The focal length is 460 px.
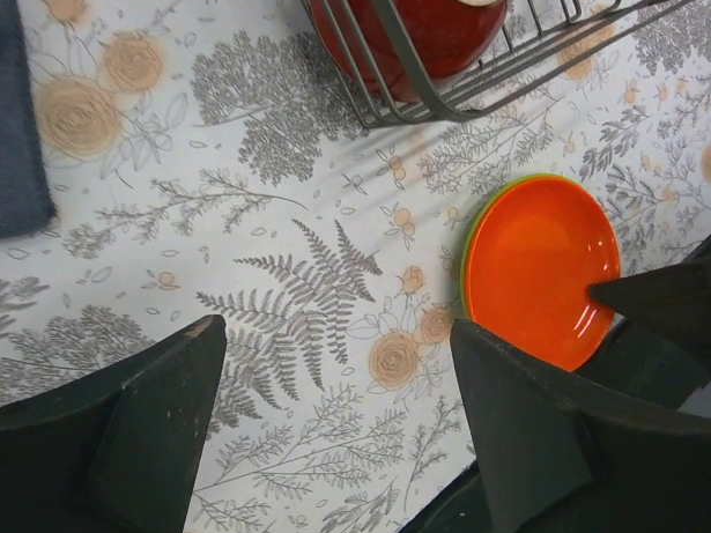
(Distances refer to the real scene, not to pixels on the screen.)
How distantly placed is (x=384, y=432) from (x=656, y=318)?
0.218 metres

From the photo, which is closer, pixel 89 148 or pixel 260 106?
pixel 89 148

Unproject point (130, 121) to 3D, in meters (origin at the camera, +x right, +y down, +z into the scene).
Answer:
(-0.119, -0.076, 0.235)

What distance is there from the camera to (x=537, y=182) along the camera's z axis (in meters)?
0.339

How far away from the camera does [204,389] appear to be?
12.6 cm

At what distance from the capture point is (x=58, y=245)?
0.736ft

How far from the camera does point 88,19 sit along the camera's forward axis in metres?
0.224

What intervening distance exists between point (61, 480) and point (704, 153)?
0.579 metres

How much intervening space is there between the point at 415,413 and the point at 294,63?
248mm

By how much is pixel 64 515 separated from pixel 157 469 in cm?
3.0

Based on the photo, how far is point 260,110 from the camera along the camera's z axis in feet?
0.871

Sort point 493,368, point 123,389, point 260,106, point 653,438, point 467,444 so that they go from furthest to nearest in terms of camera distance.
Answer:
point 467,444, point 260,106, point 493,368, point 123,389, point 653,438

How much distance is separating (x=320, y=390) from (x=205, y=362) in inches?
6.92

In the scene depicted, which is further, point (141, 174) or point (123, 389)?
point (141, 174)

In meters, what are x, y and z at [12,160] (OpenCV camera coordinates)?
(-0.159, -0.049, 0.203)

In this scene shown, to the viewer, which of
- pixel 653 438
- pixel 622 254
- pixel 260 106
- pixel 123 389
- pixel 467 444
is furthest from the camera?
pixel 622 254

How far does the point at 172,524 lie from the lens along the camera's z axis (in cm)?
10.3

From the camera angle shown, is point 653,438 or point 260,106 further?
point 260,106

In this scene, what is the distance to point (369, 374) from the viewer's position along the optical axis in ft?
1.011

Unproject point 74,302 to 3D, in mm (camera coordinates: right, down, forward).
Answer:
(-146, 19, 229)

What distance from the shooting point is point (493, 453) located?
0.358 ft

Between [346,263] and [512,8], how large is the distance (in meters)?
0.233

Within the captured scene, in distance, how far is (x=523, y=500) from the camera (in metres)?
0.091
